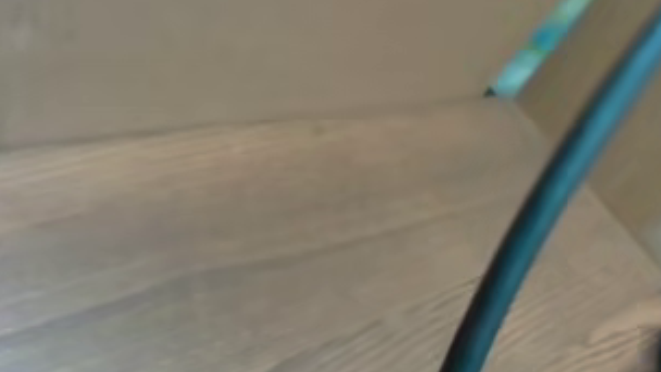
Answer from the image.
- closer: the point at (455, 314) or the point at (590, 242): the point at (455, 314)
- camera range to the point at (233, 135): 0.745 meters
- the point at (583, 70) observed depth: 1.005 meters
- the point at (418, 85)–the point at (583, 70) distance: 0.272 meters
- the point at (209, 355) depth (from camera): 0.559 meters
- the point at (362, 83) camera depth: 0.837 meters
